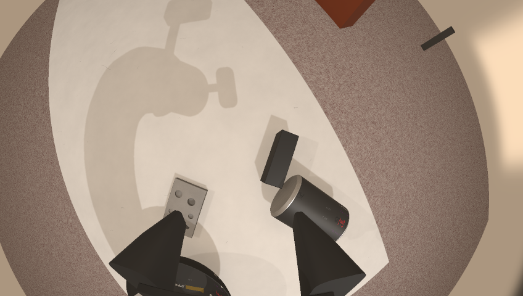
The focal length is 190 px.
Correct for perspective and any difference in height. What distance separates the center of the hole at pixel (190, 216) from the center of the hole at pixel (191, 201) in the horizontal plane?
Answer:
24mm
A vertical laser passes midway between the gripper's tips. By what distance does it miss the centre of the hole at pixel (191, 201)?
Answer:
75mm
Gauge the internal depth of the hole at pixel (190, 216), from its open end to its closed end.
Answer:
5mm
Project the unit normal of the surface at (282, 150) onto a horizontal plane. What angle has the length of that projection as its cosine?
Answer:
90°
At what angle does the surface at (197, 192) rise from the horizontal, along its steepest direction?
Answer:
0°
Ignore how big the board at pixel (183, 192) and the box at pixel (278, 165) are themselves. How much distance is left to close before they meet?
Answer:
87mm
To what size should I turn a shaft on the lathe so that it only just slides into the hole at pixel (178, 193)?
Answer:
13mm
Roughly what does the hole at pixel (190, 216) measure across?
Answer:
9mm
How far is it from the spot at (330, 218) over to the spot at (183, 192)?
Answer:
226mm
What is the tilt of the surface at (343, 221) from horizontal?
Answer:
22°
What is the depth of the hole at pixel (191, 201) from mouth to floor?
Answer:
10mm
